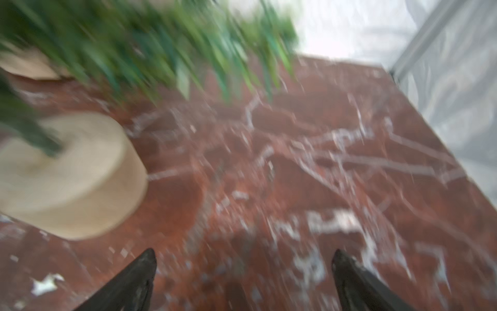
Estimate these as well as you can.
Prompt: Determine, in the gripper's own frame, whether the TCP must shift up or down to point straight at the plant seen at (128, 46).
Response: up

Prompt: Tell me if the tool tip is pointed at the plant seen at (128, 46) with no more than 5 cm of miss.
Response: no

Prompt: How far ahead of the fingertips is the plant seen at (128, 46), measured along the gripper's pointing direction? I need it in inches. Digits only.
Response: 0.3

